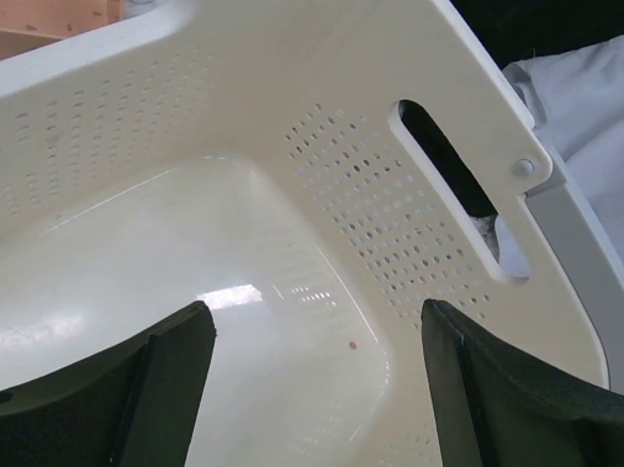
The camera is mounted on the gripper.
(1) If I drew a straight line from the surface at (427,247) to the surface at (265,102), how long would it be?
A) 0.06 metres B) 0.13 metres
Solution: B)
(2) Taking depth into account, what's the distance between the surface at (491,314) and the surface at (154,348)?
A) 0.47 metres B) 0.22 metres
Solution: B)
(3) how much farther is the surface at (382,322) compared to the surface at (154,348)
A) 0.26 metres B) 0.71 metres C) 1.19 metres D) 0.43 metres
Solution: A)
(4) Could you figure out which of the surface at (281,21) and the surface at (265,102) is farther away?
A) the surface at (265,102) B) the surface at (281,21)
Solution: A)
(5) How much deeper does the surface at (491,314) sit in the image than the surface at (25,127)?
A) 0.20 metres B) 0.84 metres C) 0.10 metres D) 0.41 metres
Solution: C)
(6) the depth at the surface at (427,247)?
A) 0.09 metres B) 0.16 metres C) 0.29 metres D) 0.50 metres
Solution: C)
